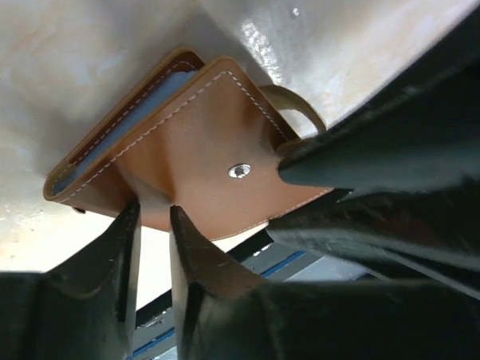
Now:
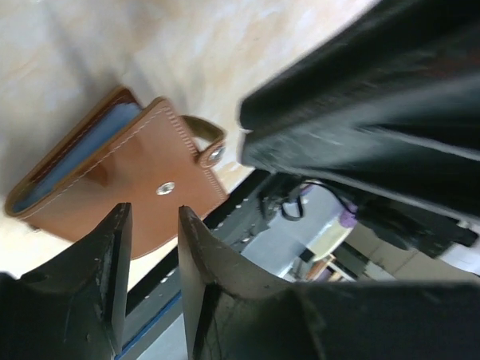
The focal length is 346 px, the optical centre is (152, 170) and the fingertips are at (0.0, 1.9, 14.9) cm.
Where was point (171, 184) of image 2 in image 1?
[246, 167]
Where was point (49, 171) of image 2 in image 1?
[90, 152]
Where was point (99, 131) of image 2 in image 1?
[146, 107]
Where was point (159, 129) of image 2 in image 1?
[221, 100]
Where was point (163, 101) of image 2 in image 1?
[224, 62]
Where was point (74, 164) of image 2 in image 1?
[109, 146]
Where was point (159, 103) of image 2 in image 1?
[217, 65]
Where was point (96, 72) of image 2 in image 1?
[147, 29]
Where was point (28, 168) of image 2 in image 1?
[68, 149]
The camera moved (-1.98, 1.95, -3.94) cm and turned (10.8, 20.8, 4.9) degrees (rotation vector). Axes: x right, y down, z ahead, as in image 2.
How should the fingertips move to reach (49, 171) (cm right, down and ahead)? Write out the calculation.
Match in image 1: (90, 152)
Lens distortion: small
With the camera's turn undone = (90, 152) rotated by (-10.8, -20.8, -4.9) degrees = (-56, 233)
Disparity in x = -56 - 49 = -105 px
Pixels from centre = -56 - 152 = -208 px
Depth = (focal length * move right - pixels from centre * move ahead) / disparity = (346 * (-1.98) - (-208) * (-3.94)) / (-105) = (-685.08 - 819.52) / (-105) = -1504.6 / (-105) = 14.3 cm
Right of the camera = (x - centre x) * depth / focal length = (49 - 152) * 14.3 / 346 = -4.3 cm
Down from the camera = (y - centre y) * depth / focal length = (171 - 170) * 14.3 / 346 = 0.0 cm
From the fingertips = (right, down, depth) - fingertips = (-4.3, 0.0, 14.3) - (0.0, 1.9, 14.9) = (-4.3, -1.9, -0.6) cm
Between the fingers? maybe
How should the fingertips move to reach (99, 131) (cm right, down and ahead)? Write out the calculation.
Match in image 1: (146, 107)
Lens distortion: small
With the camera's turn undone = (146, 107) rotated by (-10.8, -20.8, -4.9) degrees = (12, 178)
Disparity in x = 12 - 99 = -87 px
Pixels from centre = 12 - 152 = -140 px
Depth = (focal length * move right - pixels from centre * move ahead) / disparity = (346 * (-1.98) - (-140) * (-3.94)) / (-87) = (-685.08 - 551.6) / (-87) = -1236.68 / (-87) = 14.2 cm
Right of the camera = (x - centre x) * depth / focal length = (99 - 152) * 14.2 / 346 = -2.2 cm
Down from the camera = (y - centre y) * depth / focal length = (131 - 170) * 14.2 / 346 = -1.6 cm
From the fingertips = (right, down, depth) - fingertips = (-2.2, -1.6, 14.2) - (0.0, 1.9, 14.9) = (-2.2, -3.5, -0.7) cm
Between the fingers? no
